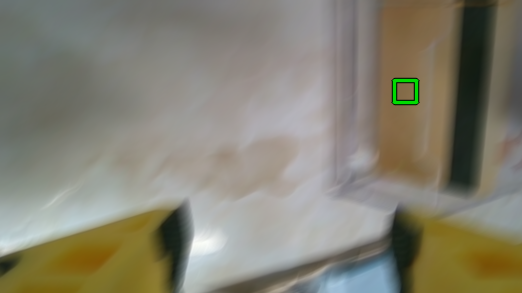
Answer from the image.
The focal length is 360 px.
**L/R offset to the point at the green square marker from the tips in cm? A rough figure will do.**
6 centimetres right, roughly.

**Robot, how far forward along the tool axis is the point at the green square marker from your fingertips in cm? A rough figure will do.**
Still 8 centimetres.

